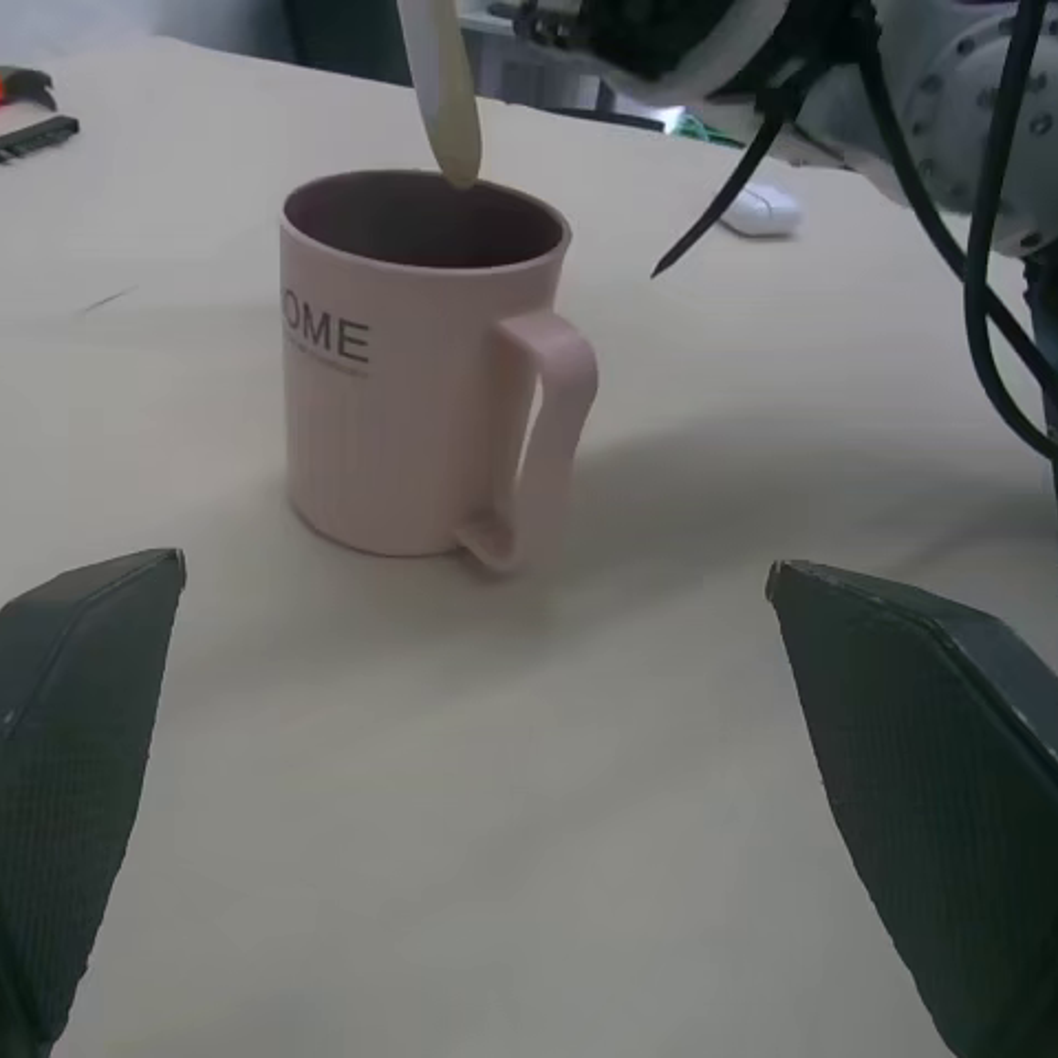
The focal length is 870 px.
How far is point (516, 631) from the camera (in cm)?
24.7
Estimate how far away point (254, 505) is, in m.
0.283
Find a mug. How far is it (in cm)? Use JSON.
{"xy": [424, 329], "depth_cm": 21.1}
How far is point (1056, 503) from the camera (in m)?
0.321
